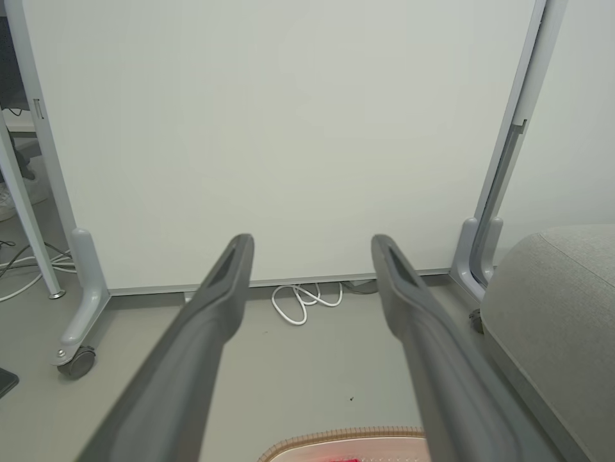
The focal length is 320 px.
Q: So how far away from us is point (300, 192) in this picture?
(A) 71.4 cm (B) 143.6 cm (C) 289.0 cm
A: A
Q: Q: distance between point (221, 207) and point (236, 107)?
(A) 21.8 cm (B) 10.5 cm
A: A
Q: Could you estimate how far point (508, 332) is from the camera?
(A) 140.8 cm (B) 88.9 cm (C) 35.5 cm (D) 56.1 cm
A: D
